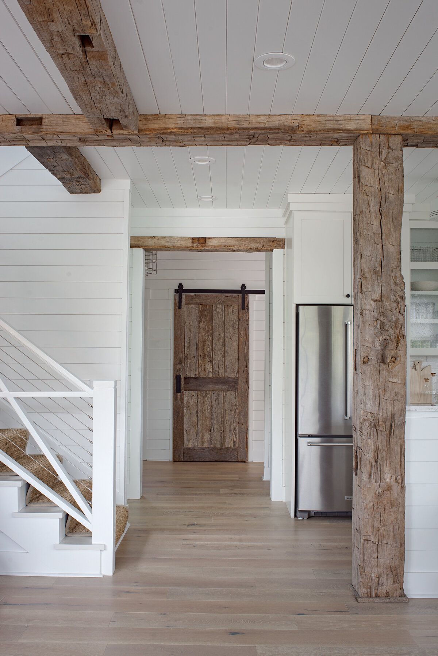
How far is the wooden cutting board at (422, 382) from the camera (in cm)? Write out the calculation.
Edges: (421, 360), (420, 404)
True size ≈ 33.1 cm
Apparent size = √((421 − 420)² + (404 − 360)²) = 44 px
Focal length ≈ 520 px
Depth = focal length × true size ÷ apparent size = 520 × 33.1 ÷ 44 = 391.2 cm
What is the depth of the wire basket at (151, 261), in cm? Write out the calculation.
Edges: (151, 251), (150, 274)
True size ≈ 28.4 cm
Apparent size = √((151 − 150)² + (274 − 251)²) = 23 px
Depth = focal length × true size ÷ apparent size = 520 × 28.4 ÷ 23 = 642.1 cm
